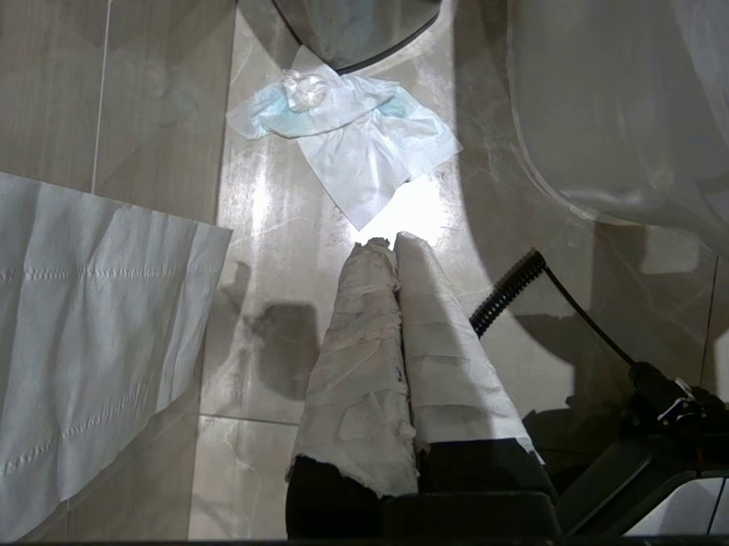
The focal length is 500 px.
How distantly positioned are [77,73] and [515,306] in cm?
49.5

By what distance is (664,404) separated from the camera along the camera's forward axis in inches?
17.20

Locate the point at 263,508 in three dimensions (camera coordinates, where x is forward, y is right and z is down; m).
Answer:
(0.573, -0.122, 0.282)

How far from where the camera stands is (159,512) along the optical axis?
0.478 metres

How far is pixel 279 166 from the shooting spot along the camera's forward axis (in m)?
0.582

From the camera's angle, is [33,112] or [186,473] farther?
[186,473]

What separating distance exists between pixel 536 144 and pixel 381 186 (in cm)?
18.0

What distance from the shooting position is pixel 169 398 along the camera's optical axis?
257 millimetres

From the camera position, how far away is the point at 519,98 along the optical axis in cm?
56.8

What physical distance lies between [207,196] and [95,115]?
0.776 ft

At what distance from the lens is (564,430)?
1.965 ft

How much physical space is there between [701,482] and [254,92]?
0.568m

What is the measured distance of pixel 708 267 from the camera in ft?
1.935

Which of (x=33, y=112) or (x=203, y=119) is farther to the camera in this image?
(x=203, y=119)

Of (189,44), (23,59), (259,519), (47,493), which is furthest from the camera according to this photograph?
(259,519)

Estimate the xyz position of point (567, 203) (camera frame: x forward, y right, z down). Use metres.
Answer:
(0.592, 0.240, -0.082)

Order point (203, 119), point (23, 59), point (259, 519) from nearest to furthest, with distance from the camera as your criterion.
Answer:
point (23, 59)
point (203, 119)
point (259, 519)

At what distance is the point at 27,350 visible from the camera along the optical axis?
12.6 cm

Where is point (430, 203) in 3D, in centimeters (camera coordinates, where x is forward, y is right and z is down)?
(58.8, 7.7, -8.2)

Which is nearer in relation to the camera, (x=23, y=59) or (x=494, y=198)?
(x=23, y=59)

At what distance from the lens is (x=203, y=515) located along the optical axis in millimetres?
570

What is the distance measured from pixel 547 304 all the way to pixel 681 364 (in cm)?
17.2

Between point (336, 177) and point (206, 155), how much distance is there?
5.88 inches
